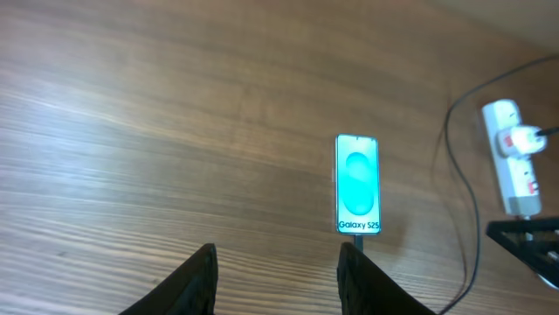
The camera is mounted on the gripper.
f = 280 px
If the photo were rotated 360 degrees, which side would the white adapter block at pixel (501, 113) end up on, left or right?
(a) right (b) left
a
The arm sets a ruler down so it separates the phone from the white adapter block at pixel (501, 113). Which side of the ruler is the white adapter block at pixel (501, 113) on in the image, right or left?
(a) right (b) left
a
